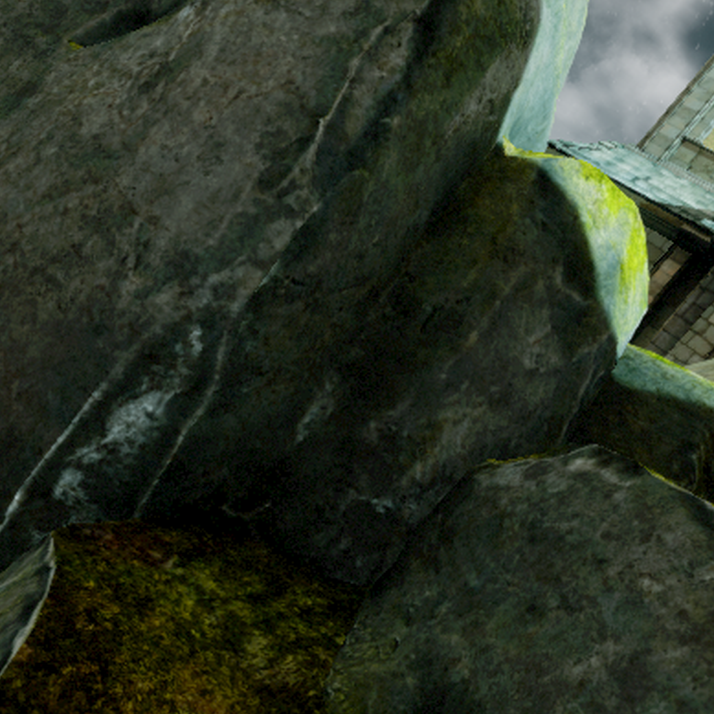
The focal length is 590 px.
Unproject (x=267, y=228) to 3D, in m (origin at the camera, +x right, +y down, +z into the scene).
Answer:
(-0.25, -0.36, 1.64)

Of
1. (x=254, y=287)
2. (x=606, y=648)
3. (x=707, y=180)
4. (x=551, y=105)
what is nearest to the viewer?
(x=606, y=648)

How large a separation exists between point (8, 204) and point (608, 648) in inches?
77.6

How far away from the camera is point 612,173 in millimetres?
13597

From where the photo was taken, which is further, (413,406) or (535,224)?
(535,224)

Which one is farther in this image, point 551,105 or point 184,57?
point 551,105

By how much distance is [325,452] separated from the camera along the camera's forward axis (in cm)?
200

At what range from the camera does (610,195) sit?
2.44 m

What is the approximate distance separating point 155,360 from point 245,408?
0.32 metres

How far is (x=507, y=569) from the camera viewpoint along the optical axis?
1.43m

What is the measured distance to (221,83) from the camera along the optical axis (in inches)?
69.9

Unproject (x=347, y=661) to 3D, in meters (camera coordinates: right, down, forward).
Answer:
(-0.02, 0.74, 1.42)

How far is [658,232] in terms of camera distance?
13.1m

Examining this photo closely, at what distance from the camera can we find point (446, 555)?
1.71 metres

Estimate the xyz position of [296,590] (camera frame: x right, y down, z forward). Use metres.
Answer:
(-0.18, 0.69, 1.74)

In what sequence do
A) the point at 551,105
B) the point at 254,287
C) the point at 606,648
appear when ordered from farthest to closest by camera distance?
the point at 551,105
the point at 254,287
the point at 606,648

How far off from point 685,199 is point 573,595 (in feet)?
48.0

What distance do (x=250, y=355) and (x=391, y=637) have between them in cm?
86

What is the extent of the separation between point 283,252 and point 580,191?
1.33 meters

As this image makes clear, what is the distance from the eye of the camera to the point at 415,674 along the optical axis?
4.22 ft

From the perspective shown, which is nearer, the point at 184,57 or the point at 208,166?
the point at 208,166

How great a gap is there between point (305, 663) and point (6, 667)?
0.68 m

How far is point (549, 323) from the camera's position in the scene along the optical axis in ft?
7.03
